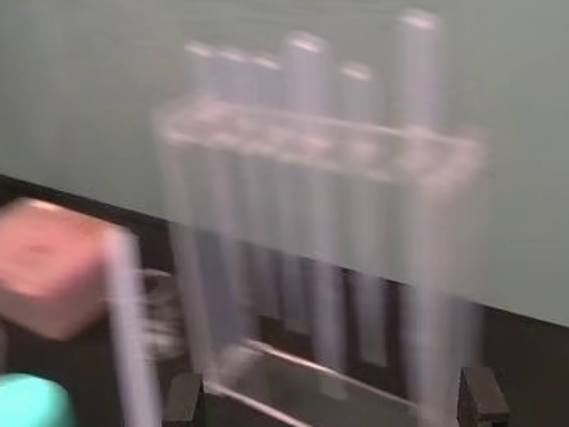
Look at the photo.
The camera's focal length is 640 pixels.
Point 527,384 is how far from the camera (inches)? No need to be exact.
Around 15 inches
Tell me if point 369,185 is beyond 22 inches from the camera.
No
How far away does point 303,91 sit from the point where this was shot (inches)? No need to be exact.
Around 11 inches
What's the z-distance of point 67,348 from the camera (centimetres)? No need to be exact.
Around 47 centimetres
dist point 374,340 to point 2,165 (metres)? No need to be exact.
Around 1.07 metres
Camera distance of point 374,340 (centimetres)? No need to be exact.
Around 44 centimetres
